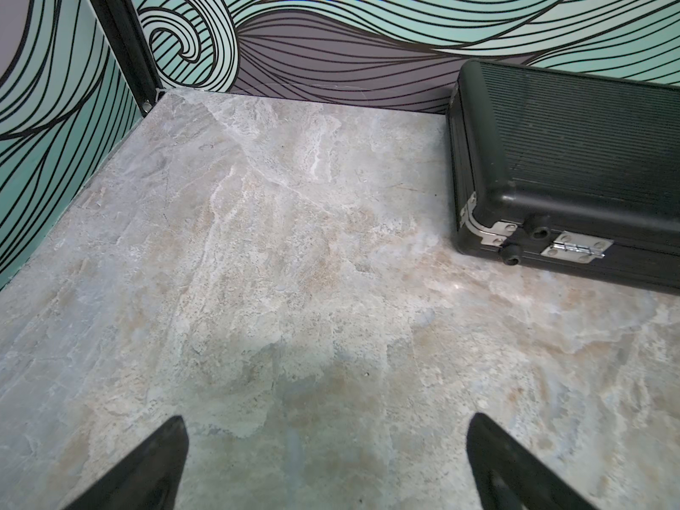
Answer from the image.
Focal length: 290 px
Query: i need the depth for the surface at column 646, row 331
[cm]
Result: 21.1 cm
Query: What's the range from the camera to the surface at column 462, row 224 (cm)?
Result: 22.5 cm
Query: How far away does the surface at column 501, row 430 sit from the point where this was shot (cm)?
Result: 8.5 cm
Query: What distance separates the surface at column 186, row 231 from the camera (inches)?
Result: 9.5 in
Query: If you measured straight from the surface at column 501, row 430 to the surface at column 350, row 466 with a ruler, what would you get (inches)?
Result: 3.9 in
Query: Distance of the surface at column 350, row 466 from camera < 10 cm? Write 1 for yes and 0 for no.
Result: 0
